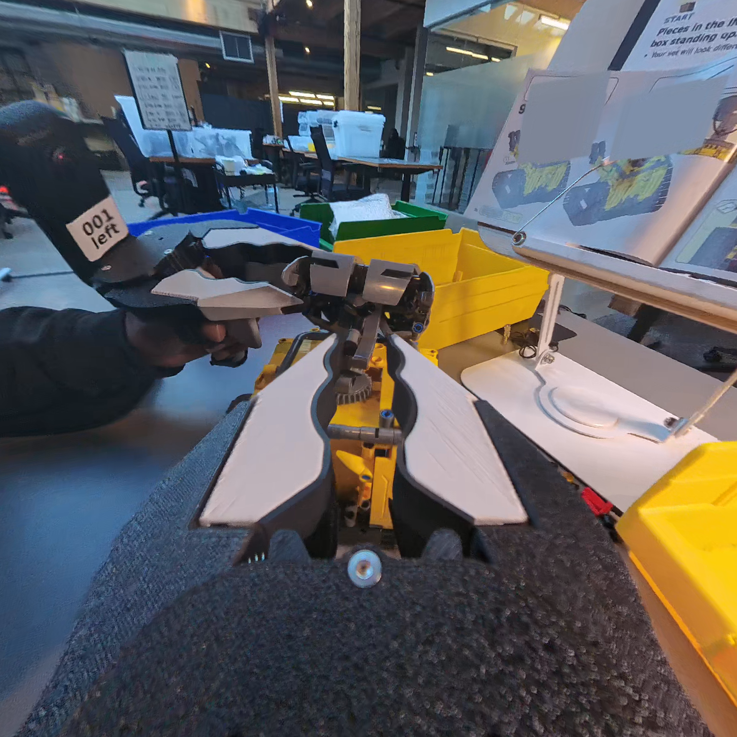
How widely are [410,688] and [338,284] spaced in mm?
156

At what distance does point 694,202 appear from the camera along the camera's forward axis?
0.652ft

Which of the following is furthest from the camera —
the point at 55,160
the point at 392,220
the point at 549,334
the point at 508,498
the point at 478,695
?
the point at 392,220

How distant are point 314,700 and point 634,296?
29.7cm

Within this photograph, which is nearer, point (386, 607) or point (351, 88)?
point (386, 607)

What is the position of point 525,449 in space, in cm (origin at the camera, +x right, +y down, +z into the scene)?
(4.0, 2.1, 7.9)

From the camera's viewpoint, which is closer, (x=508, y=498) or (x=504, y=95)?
(x=508, y=498)

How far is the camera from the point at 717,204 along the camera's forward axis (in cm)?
19.2

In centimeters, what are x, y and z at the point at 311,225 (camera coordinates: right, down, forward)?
(-10.8, -27.1, 58.4)

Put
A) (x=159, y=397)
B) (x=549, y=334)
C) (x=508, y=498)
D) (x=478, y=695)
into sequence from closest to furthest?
(x=478, y=695)
(x=508, y=498)
(x=159, y=397)
(x=549, y=334)

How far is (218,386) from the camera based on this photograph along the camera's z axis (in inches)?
13.65

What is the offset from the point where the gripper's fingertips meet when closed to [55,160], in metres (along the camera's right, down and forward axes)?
(-0.176, -0.103, 0.021)

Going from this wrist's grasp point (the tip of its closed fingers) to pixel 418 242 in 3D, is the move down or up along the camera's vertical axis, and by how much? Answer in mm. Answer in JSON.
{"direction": "up", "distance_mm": 212}

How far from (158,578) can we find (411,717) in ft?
0.148

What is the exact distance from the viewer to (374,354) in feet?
0.655

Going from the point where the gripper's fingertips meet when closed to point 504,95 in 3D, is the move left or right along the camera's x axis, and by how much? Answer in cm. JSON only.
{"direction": "right", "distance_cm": 181.7}

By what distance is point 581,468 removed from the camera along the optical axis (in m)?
0.273

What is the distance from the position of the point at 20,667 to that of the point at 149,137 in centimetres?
297.9

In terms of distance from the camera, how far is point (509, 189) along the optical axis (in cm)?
29.9

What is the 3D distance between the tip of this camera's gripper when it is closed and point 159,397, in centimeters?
28.7

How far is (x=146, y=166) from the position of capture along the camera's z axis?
287.1 cm

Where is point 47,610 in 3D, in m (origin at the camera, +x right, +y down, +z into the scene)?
(-0.186, 0.141, 0.180)

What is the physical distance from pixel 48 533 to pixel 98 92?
25.029 ft

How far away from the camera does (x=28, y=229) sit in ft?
10.808

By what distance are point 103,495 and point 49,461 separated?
0.232 feet

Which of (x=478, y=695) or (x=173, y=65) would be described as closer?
(x=478, y=695)

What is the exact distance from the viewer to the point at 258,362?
38.7 centimetres
